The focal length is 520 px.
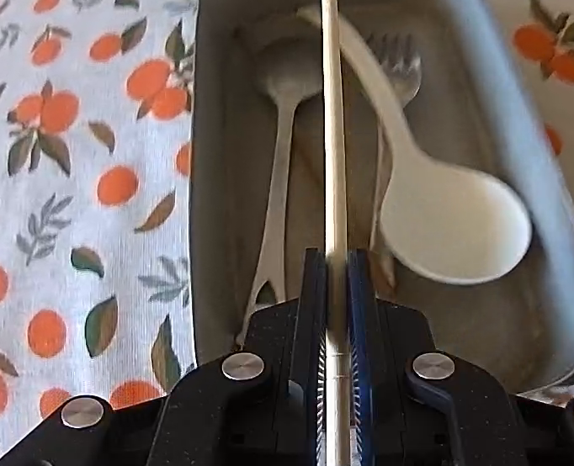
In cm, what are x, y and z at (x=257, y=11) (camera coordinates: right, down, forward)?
(-1.7, -11.3, 24.9)

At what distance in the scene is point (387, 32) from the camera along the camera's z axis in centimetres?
24.8

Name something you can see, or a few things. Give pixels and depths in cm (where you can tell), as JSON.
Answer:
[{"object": "pale chopstick", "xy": [332, 103]}, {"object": "grey tray", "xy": [558, 204], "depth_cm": 15.5}]

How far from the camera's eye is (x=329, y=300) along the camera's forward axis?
11.8 centimetres

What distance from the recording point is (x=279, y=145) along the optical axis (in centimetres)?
22.2

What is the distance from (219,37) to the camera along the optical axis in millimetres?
225

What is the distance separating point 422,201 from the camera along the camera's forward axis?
0.195 meters

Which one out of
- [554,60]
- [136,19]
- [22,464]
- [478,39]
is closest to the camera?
[22,464]

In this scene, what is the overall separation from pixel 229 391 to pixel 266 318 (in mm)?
25

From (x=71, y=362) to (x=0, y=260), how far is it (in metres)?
0.065

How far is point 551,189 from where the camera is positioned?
159mm

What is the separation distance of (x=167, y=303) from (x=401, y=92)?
0.134 m

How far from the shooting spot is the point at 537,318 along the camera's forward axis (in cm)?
18.7

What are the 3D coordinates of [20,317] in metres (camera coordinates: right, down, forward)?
(-0.121, 0.043, 0.213)

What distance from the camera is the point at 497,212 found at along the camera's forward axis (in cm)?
18.5

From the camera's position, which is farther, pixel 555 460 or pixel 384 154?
pixel 384 154

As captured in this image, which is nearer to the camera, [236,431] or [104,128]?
[236,431]

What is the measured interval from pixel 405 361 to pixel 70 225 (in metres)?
0.187
